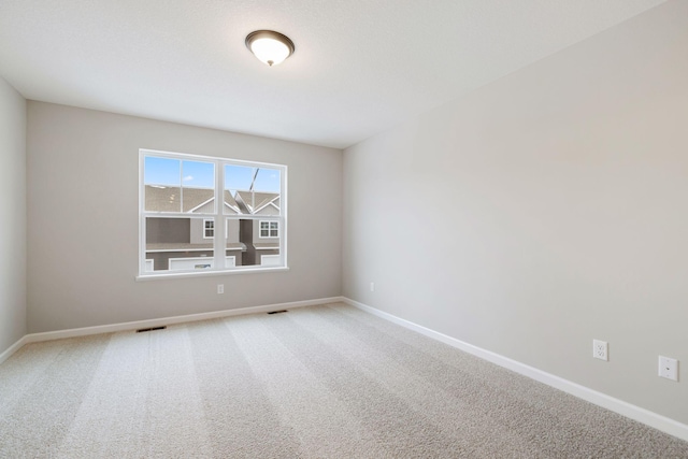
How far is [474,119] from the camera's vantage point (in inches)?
115

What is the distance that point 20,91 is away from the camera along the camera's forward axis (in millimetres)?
2980

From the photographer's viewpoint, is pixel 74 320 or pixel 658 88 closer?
pixel 658 88

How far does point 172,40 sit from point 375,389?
2.91 metres

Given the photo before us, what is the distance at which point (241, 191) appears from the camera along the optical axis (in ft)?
14.6

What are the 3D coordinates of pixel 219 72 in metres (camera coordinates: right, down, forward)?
(-1.06, -1.34, 2.60)

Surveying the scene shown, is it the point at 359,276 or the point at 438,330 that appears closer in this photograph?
the point at 438,330

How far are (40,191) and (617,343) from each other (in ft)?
17.3

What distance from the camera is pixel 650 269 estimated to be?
1867 mm

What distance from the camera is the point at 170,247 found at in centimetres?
400

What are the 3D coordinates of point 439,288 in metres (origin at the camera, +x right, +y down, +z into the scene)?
(1.03, 0.64, 3.29)

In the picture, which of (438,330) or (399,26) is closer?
(399,26)

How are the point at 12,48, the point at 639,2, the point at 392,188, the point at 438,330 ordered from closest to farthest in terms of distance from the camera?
1. the point at 639,2
2. the point at 12,48
3. the point at 438,330
4. the point at 392,188

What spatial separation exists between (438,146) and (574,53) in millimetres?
1346

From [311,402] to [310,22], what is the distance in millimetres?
2528

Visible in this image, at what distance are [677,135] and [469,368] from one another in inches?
83.2

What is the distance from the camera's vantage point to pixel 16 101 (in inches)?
116

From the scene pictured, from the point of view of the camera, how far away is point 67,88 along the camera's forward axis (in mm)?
2902

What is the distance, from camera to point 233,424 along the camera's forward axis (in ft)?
6.06

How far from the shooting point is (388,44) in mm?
2211

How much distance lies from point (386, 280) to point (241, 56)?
2965mm

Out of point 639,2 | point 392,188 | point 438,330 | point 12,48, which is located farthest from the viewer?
point 392,188

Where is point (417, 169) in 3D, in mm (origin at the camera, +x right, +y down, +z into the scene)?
(866, -708, 3590)
